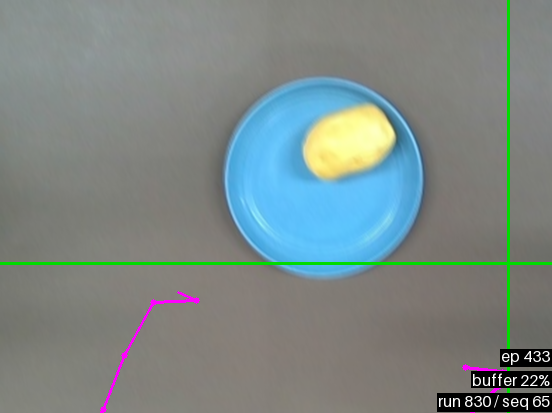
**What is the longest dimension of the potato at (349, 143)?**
About 9.0 centimetres.

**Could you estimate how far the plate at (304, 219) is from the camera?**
About 56.8 centimetres.

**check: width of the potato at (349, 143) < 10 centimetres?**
Yes.

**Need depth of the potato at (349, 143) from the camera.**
About 50.6 centimetres.

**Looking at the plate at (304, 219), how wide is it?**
About 20.1 centimetres.

